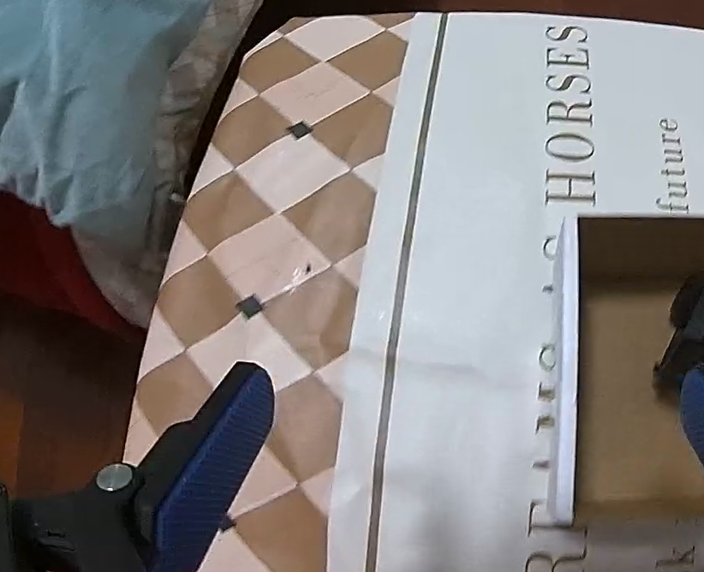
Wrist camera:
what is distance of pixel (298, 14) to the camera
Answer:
about 101.9 cm
